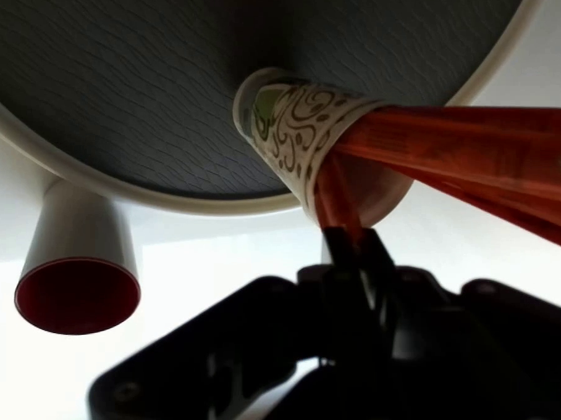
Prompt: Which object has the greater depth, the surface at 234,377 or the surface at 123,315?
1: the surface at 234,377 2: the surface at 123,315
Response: 2

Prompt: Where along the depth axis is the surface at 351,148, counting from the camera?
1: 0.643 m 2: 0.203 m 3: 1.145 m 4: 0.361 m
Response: 2

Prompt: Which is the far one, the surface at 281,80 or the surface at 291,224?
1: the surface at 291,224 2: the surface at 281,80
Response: 1

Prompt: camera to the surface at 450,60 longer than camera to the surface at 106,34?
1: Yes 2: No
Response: 1

